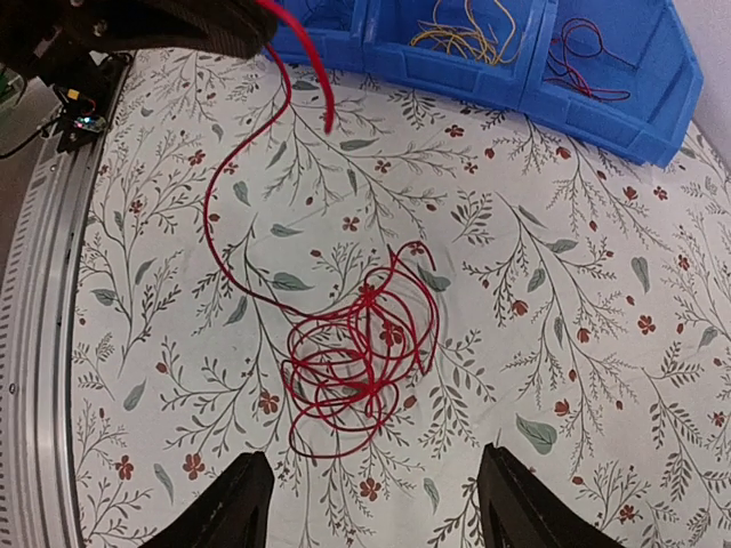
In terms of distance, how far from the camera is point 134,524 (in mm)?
209

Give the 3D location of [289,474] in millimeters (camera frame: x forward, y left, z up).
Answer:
(226, 50, -131)

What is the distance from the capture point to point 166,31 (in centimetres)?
9.1

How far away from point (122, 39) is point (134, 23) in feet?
0.054

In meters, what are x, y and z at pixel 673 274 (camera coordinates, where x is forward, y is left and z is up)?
(0.261, -0.261, -0.003)

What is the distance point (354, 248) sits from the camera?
0.292m

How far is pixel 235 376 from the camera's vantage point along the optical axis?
0.839 ft

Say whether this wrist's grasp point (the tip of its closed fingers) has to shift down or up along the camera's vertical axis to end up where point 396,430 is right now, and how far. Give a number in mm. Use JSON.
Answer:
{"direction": "down", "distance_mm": 49}

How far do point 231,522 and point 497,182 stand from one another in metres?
0.306

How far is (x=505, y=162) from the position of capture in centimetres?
31.8

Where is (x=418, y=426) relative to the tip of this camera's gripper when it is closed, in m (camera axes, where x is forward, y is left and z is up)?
(0.141, -0.031, -0.047)

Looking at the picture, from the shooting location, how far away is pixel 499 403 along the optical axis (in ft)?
0.773

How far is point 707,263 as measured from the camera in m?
0.262

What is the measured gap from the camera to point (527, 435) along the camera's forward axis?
22.5 centimetres

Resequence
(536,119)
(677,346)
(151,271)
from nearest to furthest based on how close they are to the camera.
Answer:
(677,346) < (151,271) < (536,119)

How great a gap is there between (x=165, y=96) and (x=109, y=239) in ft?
0.669

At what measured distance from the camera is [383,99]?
361 mm

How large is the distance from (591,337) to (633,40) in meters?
0.397

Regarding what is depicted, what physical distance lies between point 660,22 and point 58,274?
27.82 inches

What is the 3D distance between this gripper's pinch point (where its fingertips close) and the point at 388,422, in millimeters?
151

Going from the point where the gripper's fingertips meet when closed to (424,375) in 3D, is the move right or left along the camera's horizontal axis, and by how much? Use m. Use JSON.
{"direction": "right", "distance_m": 0.036}

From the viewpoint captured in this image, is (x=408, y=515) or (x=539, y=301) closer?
(x=408, y=515)

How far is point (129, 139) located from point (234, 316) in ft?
0.903

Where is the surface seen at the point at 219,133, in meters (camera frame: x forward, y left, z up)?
(0.360, 0.150, 0.141)

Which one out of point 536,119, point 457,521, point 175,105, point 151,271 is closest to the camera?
point 457,521

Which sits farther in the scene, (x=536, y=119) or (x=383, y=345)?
(x=536, y=119)

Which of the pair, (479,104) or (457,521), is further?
(479,104)
